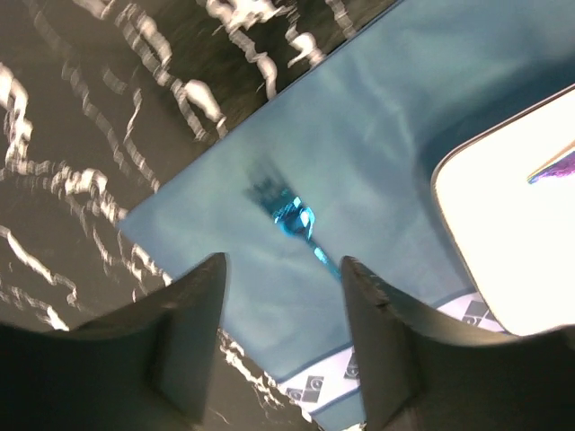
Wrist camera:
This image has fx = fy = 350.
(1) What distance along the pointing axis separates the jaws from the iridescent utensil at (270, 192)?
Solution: About 3.4 in
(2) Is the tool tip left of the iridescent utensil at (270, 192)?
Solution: No
